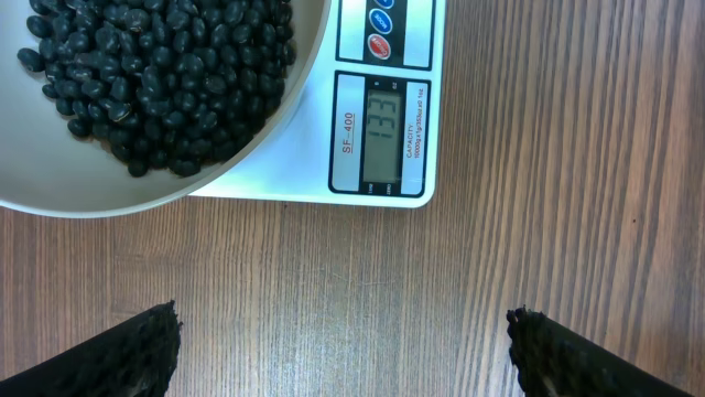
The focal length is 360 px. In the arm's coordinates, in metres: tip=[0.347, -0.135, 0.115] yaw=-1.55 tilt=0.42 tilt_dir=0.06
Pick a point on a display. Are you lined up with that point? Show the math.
Display: at (380, 172)
Where the gripper would land: (355, 248)
Gap right in the image: about 0.014 m
Gap up in the image: about 0.046 m
Image right, in the arm's axes = (cos(yaw), sin(yaw)) = (cos(-1.55), sin(-1.55)) = (0.021, -1.000)
Image up, in the arm's axes = (-sin(yaw), cos(yaw)) = (1.000, 0.021)
Move = gap right * image right + gap up * image up = 0.014 * (0.021, -1.000) + 0.046 * (1.000, 0.021) = (0.046, -0.013) m
New position = tip + move = (0.347, -0.135) + (0.046, -0.013) = (0.393, -0.148) m
Distance to move = sqrt(0.046^2 + (-0.013)^2) = 0.048 m
Lined up (within 0.02 m)? 0.048 >= 0.02, so no
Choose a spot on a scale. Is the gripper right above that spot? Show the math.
Scale: at (350, 156)
Where the gripper would land: (355, 248)
Gap right in the image: about -0.003 m
Gap up in the image: about 0.055 m
Image right, in the arm's axes = (cos(yaw), sin(yaw)) = (cos(-1.55), sin(-1.55)) = (0.021, -1.000)
Image up, in the arm's axes = (-sin(yaw), cos(yaw)) = (1.000, 0.021)
Move = gap right * image right + gap up * image up = -0.003 * (0.021, -1.000) + 0.055 * (1.000, 0.021) = (0.055, 0.004) m
New position = tip + move = (0.347, -0.135) + (0.055, 0.004) = (0.402, -0.131) m
Distance to move = sqrt(0.055^2 + 0.004^2) = 0.055 m
Lined up (within 0.02 m)? 0.055 >= 0.02, so no
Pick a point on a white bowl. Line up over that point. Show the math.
White bowl: at (64, 180)
Where the gripper would land: (355, 248)
Gap right in the image: about -0.119 m
Gap up in the image: about 0.039 m
Image right, in the arm's axes = (cos(yaw), sin(yaw)) = (cos(-1.55), sin(-1.55)) = (0.021, -1.000)
Image up, in the arm's axes = (-sin(yaw), cos(yaw)) = (1.000, 0.021)
Move = gap right * image right + gap up * image up = -0.119 * (0.021, -1.000) + 0.039 * (1.000, 0.021) = (0.037, 0.120) m
New position = tip + move = (0.347, -0.135) + (0.037, 0.120) = (0.384, -0.015) m
Distance to move = sqrt(0.037^2 + 0.120^2) = 0.126 m
Lined up before the move (within 0.02 m)? 0.126 >= 0.02, so no
